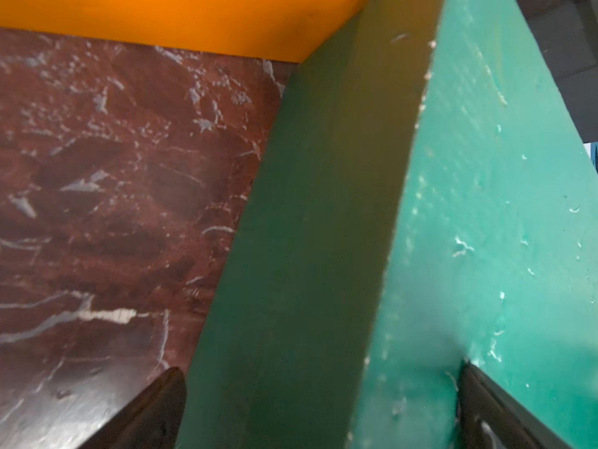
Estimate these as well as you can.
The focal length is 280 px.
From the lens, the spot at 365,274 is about 0.070 m away.
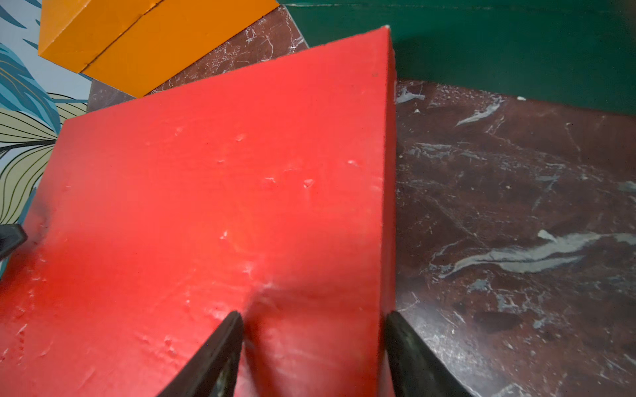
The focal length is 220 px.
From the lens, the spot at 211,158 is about 0.131 m away.
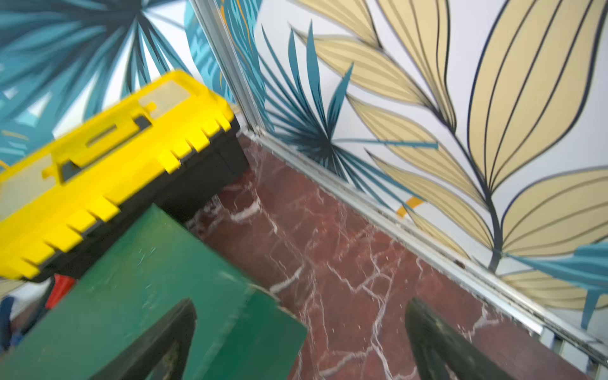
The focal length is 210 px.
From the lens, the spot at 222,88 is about 0.512 m away.
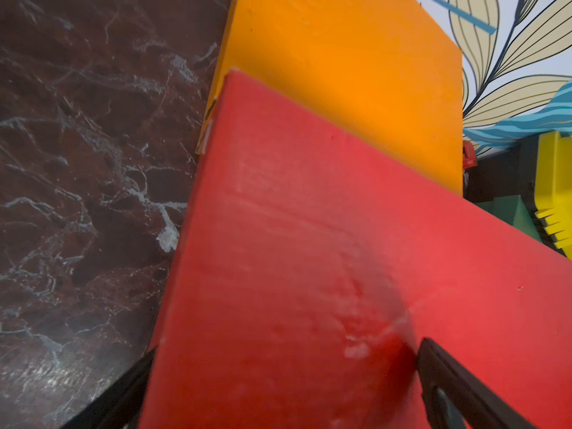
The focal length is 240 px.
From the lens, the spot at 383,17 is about 0.276 m away.
